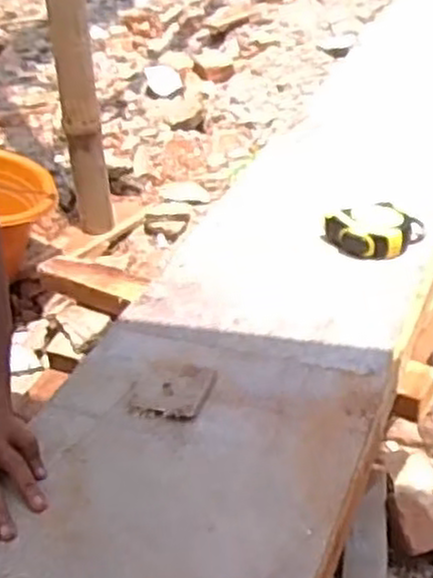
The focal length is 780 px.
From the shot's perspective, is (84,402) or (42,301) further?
(42,301)

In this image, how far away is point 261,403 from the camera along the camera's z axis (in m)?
0.773

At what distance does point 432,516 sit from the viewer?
2.953 feet

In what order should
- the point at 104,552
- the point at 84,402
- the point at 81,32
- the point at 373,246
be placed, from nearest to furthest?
the point at 104,552 < the point at 84,402 < the point at 373,246 < the point at 81,32

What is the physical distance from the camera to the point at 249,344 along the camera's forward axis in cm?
86.1

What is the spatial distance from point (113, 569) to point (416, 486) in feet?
1.629

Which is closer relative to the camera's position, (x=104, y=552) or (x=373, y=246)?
(x=104, y=552)

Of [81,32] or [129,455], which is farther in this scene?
[81,32]

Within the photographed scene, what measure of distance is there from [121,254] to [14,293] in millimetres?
198

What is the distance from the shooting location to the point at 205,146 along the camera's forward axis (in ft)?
5.510

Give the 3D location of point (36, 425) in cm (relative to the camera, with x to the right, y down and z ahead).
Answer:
(-17.9, 13.7, 77.1)

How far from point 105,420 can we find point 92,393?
4.8 cm

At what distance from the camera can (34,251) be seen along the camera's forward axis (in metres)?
1.399

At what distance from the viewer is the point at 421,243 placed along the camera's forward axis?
39.51 inches

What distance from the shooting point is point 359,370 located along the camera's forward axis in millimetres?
799

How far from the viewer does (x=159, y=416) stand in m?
0.769

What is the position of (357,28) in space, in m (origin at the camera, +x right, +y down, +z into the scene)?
(0.380, -0.694, 2.143)

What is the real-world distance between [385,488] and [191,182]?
0.800m

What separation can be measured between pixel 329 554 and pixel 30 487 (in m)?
0.274

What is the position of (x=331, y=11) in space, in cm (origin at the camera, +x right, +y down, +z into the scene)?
(33.1, -78.8, 229.3)

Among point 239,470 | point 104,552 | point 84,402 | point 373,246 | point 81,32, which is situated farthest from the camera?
point 81,32

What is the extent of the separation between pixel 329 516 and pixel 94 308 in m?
0.566

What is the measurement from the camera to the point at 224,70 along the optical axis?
1989 millimetres
